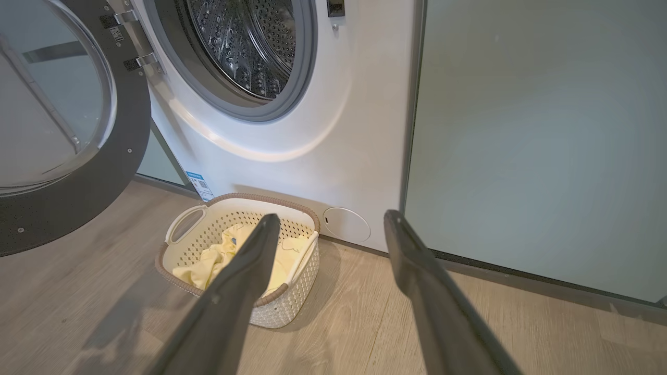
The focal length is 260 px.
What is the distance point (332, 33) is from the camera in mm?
332

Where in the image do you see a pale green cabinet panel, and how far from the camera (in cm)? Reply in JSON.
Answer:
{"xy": [536, 140], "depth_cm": 30.0}

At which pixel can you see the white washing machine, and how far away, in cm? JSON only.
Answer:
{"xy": [323, 130], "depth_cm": 43.0}

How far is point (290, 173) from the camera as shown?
0.53 m

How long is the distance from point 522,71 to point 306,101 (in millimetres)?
293

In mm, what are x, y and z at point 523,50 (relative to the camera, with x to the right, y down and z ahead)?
(198, -141, 252)

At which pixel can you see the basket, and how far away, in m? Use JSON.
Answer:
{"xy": [292, 302], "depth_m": 0.448}

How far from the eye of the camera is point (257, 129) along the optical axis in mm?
515

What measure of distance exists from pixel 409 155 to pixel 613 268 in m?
0.36

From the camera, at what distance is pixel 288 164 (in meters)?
0.51

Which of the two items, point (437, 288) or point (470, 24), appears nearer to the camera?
point (437, 288)

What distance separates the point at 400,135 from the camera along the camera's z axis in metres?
0.37

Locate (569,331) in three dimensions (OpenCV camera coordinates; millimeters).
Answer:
(432, 261, 436)

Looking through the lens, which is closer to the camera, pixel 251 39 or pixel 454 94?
pixel 454 94

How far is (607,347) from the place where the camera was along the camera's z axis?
407 millimetres

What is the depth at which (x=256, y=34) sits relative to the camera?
0.43 m

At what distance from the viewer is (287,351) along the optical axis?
46.3 cm

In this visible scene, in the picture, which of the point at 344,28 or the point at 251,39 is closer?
the point at 344,28

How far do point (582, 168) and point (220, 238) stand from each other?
2.176 feet

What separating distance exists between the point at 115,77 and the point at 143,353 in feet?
1.75
